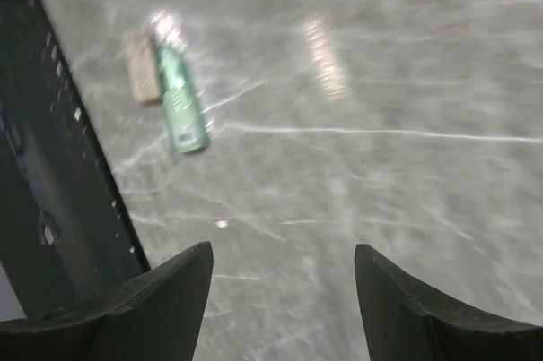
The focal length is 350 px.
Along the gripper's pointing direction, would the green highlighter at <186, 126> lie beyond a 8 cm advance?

Yes

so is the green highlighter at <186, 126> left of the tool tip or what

Yes

